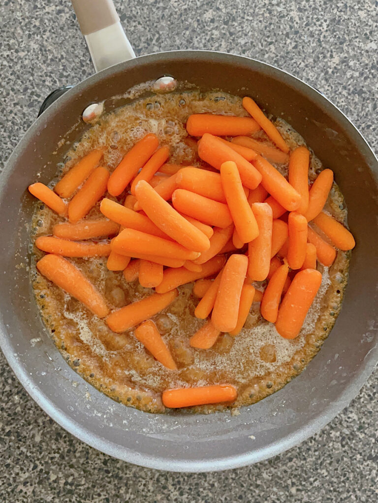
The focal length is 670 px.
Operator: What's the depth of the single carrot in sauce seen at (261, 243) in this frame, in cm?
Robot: About 45.6 cm
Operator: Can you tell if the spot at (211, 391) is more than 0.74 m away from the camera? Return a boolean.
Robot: False
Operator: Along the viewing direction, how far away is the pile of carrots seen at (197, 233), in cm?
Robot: About 44.1 cm
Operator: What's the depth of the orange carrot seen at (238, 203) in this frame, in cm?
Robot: About 44.6 cm
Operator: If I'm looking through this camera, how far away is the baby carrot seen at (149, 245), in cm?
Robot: About 45.1 cm
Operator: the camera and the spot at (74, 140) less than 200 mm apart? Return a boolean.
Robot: False
